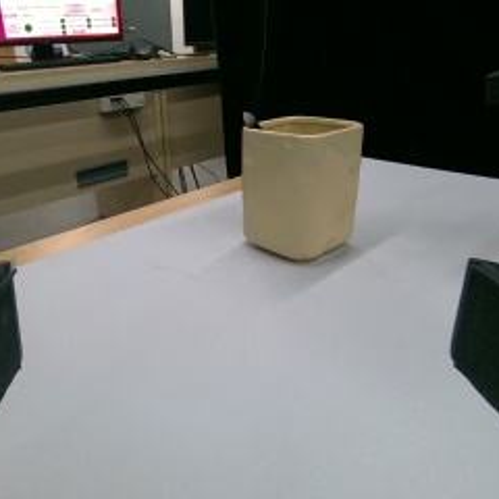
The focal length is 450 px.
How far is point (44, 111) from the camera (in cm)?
141.0
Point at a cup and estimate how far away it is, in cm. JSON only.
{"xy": [302, 150], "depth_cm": 34.9}
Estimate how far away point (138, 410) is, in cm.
24.6
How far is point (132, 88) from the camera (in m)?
1.327
